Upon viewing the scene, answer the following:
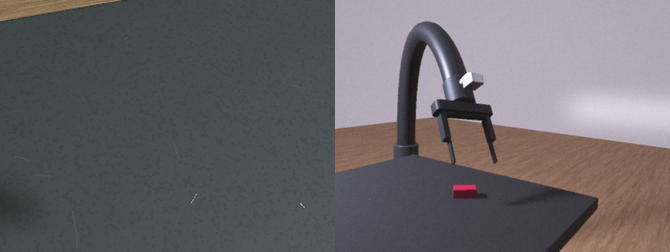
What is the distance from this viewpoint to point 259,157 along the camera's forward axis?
294mm

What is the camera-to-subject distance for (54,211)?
25.3 centimetres

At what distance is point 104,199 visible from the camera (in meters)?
0.26

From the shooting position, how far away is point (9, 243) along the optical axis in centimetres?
24.0

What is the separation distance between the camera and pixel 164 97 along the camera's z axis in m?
0.31

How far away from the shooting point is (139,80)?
12.24 inches

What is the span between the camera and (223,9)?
360 mm

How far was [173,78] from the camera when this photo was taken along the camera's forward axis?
317 millimetres
